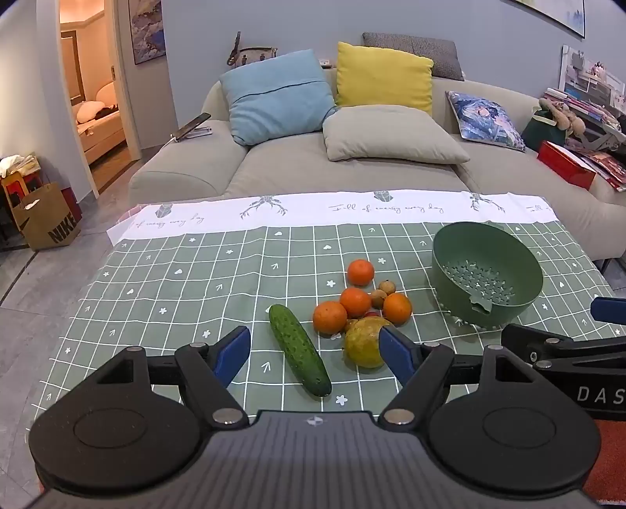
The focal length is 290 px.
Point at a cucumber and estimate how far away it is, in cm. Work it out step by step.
Pixel: (303, 358)
Endpoints: (285, 358), (312, 343)
Span in pixels = √((312 − 285)² + (358 − 343)²) = 31 px
Physical span ≈ 3.7 cm
Distance = focal length × physical span / span in pixels = 290 × 3.7 / 31 = 34.6 cm
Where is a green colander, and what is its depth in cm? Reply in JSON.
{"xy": [485, 276], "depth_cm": 46.0}
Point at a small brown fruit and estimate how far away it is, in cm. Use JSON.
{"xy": [387, 287], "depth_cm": 43.0}
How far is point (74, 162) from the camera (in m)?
1.495
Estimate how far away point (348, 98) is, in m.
1.064
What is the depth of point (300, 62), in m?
1.030
